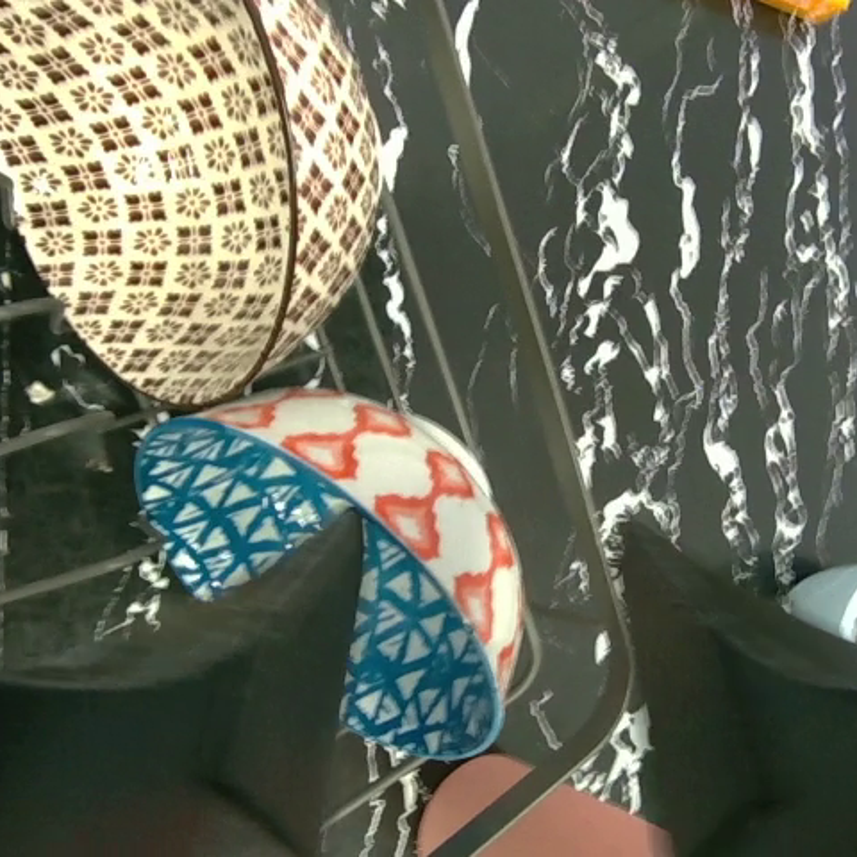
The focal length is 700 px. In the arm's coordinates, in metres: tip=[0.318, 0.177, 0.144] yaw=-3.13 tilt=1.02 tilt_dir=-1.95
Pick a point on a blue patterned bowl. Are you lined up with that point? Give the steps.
Blue patterned bowl: pixel (252, 507)
Spot straight below the gripper: (472, 525)
Gap right in the picture ≈ -0.030 m
Gap up in the picture ≈ 0.001 m
Picture right, in the arm's axes = (cos(yaw), sin(yaw)) = (cos(-3.13), sin(-3.13)) = (-1.000, -0.012)
Picture up, in the arm's axes = (-sin(yaw), cos(yaw)) = (0.012, -1.000)
Move = gap right × picture right + gap up × picture up = -0.030 × (-1.000, -0.012) + 0.001 × (0.012, -1.000) = (0.030, -0.001) m
New position = tip + move = (0.318, 0.177) + (0.030, -0.001) = (0.348, 0.176) m
Length of the move = √(0.030² + (-0.001)²) = 0.030 m
Lined up (within 0.02 m)? 0.030 ≥ 0.02, so no
